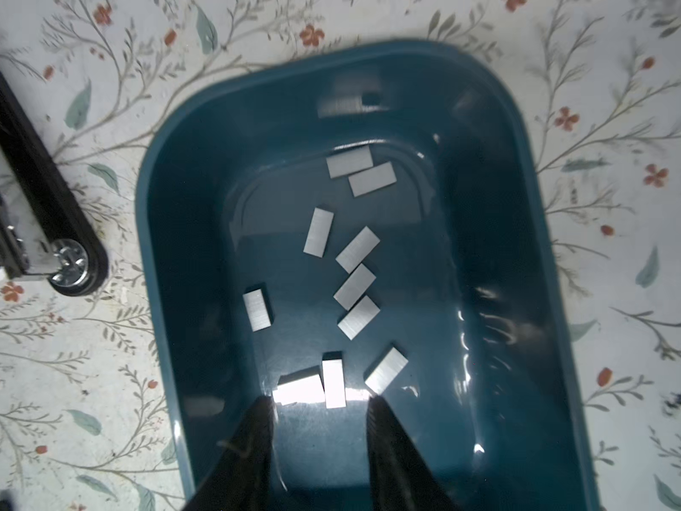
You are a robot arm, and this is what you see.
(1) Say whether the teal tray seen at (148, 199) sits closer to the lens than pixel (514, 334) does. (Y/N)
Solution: Y
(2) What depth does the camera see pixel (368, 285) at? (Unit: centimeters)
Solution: Approximately 17.7 cm
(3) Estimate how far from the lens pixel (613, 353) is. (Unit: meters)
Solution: Approximately 0.191 m
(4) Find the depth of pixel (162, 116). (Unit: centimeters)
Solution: Approximately 17.8 cm
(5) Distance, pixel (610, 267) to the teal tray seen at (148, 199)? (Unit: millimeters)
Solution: Approximately 259 mm
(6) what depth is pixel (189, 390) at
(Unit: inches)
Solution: Approximately 4.9 in
